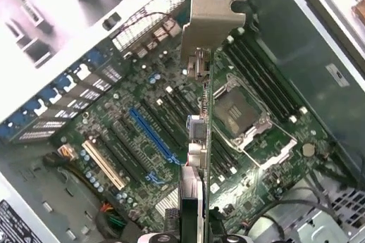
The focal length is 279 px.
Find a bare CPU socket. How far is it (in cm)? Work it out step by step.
Position in the image: (240, 111)
Edges: (222, 95), (249, 127)
Size in the image = sqrt((249 - 222)^2 + (127 - 95)^2) = 42 px
Physical size ≈ 6.3 cm
Depth = focal length * physical size / size in the image = 279 * 6.3 / 42 = 41.9 cm
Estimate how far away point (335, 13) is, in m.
0.440
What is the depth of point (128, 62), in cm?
40.1
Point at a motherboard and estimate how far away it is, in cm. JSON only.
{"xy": [167, 122], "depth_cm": 41.0}
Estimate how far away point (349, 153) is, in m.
0.404
